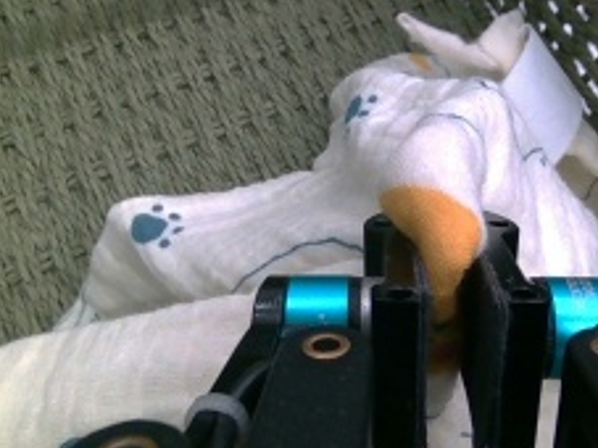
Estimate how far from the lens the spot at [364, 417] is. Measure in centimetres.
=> 5.8 centimetres
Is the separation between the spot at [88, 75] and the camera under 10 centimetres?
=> no
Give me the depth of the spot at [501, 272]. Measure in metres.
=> 0.083 metres
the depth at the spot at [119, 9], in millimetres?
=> 233 millimetres
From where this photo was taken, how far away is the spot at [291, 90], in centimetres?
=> 21.9 centimetres
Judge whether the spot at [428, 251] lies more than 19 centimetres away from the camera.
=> no
